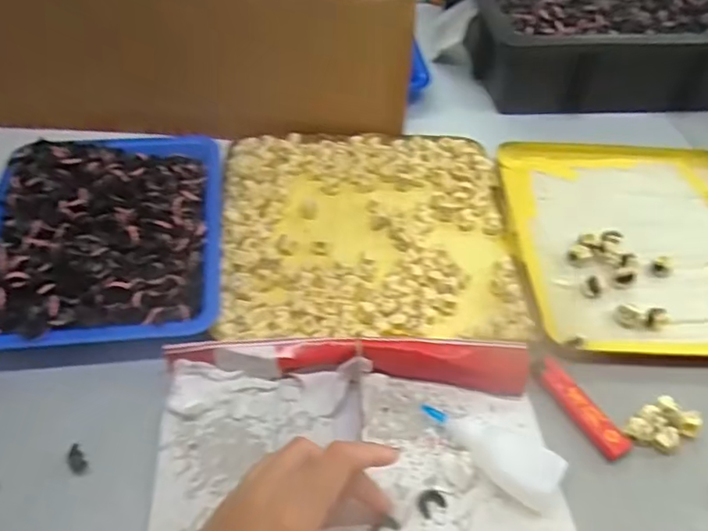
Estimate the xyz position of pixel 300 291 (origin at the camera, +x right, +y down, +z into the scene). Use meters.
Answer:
(-0.040, 0.019, 0.435)

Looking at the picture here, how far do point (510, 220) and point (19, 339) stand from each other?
0.373 m

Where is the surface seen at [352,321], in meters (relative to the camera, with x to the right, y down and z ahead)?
(-0.001, 0.039, 0.419)

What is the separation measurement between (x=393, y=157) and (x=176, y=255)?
0.727 ft

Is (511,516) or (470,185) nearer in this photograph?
(511,516)

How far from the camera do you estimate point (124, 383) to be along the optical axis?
37.5cm

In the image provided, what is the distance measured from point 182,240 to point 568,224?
1.046ft

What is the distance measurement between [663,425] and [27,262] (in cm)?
42.6

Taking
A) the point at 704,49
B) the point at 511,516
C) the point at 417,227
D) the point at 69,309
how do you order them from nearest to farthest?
the point at 511,516
the point at 69,309
the point at 417,227
the point at 704,49

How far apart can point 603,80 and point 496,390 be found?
1.327 feet

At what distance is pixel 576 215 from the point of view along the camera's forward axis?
51.9cm

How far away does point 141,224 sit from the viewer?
0.439 meters

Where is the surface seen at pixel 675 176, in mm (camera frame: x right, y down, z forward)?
(306, -85, 564)

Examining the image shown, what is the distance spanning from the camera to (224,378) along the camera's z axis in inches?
15.09

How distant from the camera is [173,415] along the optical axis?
14.50 inches

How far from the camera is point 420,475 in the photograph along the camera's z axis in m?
0.358

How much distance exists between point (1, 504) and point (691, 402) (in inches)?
17.16

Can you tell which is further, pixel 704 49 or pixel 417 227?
pixel 704 49

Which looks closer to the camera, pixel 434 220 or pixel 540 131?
pixel 434 220

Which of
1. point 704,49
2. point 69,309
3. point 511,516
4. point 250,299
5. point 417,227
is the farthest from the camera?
point 704,49

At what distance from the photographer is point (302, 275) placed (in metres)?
0.447

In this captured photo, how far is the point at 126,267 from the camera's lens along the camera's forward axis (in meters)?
0.414

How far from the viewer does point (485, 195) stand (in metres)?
0.517
